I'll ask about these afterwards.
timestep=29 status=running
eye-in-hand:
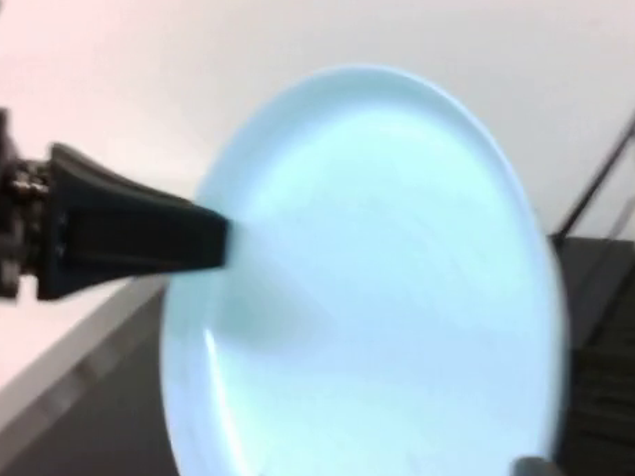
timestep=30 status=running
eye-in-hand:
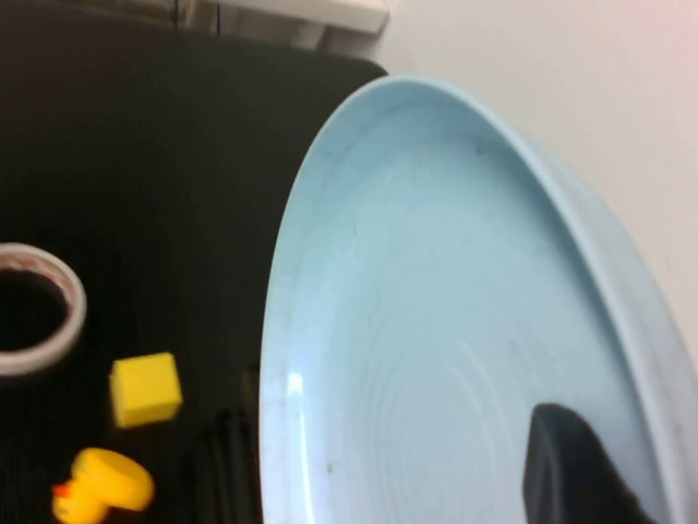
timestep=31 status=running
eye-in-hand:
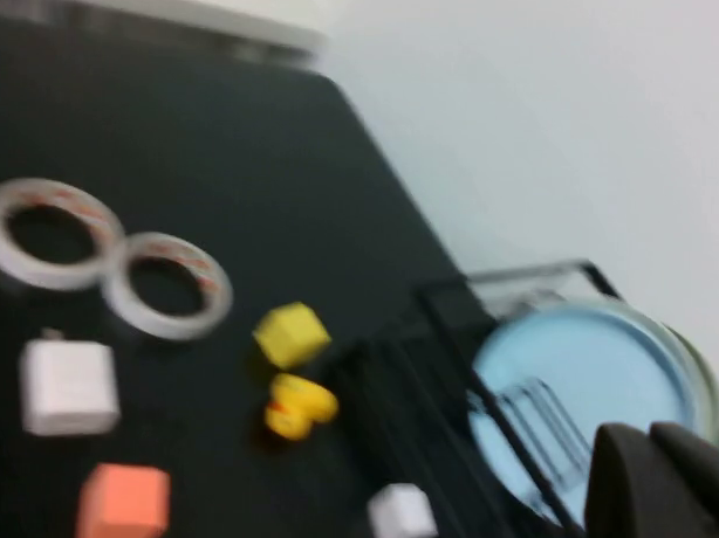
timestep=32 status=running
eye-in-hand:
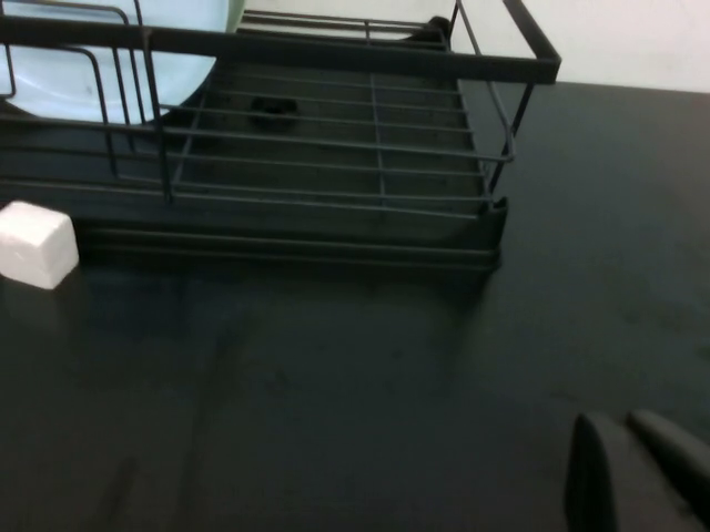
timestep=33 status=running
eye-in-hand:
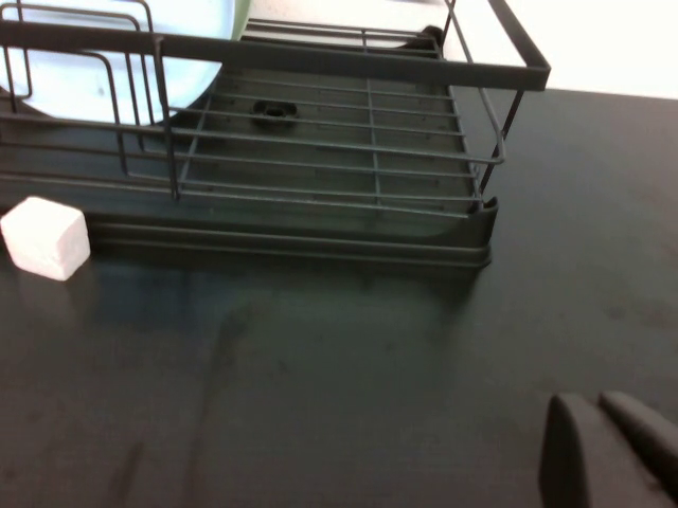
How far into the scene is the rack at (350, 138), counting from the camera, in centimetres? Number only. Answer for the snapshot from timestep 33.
50.6
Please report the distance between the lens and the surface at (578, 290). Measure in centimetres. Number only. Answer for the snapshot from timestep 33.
40.6
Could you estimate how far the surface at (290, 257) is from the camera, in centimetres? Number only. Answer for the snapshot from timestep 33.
39.9
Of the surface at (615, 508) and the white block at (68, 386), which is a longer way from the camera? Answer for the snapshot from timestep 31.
white block at (68, 386)
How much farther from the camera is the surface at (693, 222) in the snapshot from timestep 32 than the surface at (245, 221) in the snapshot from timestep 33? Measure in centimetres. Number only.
7.0
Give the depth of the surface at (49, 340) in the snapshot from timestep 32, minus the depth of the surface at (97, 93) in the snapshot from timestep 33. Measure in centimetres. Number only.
-13.9
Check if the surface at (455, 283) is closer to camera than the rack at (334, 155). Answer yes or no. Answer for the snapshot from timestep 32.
yes
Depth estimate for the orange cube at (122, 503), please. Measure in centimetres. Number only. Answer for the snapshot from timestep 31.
39.1
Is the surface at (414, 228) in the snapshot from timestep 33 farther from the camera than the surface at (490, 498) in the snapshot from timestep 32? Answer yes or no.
yes
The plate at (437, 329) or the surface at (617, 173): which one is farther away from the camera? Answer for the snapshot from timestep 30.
surface at (617, 173)
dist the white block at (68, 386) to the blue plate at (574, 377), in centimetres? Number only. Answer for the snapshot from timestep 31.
40.9
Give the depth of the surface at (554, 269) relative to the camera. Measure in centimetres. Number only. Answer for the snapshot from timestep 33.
41.9
